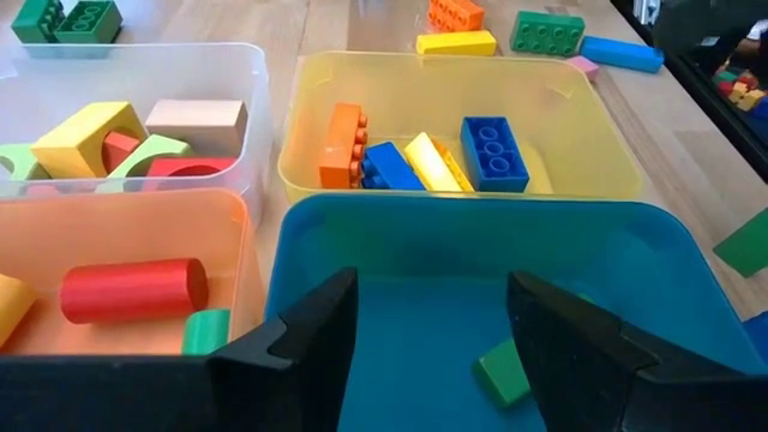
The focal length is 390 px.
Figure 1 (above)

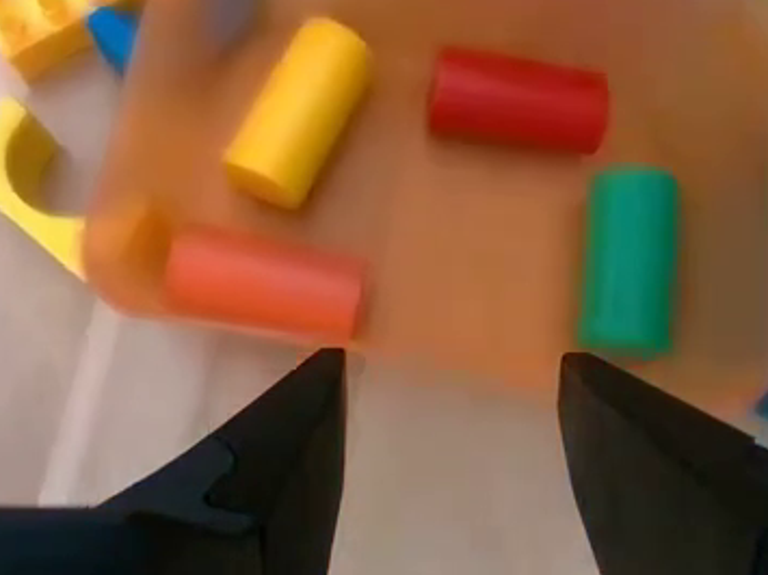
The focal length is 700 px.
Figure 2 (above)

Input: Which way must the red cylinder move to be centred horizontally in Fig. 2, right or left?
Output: Left
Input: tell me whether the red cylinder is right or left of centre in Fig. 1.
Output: Left
